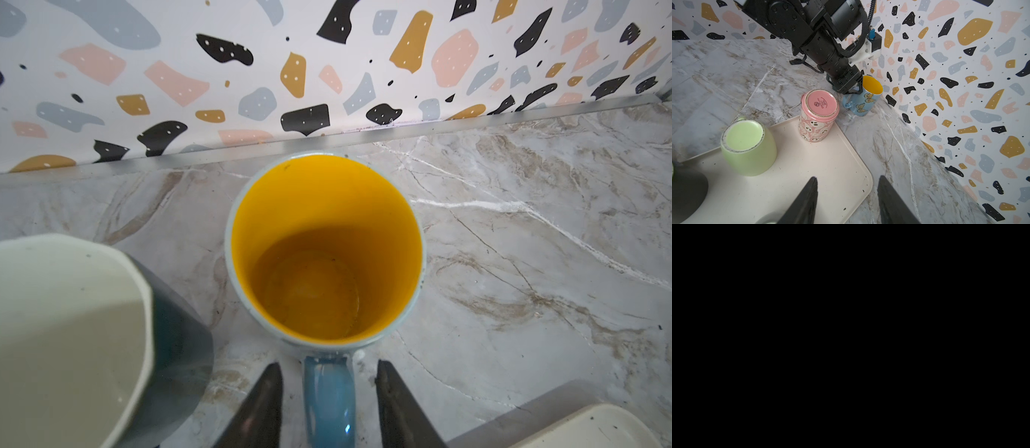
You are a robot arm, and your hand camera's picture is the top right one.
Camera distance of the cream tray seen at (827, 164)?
32.9 cm

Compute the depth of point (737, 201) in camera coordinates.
23.7 cm

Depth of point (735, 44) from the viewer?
45.3 cm

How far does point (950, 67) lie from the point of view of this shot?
40.1 cm

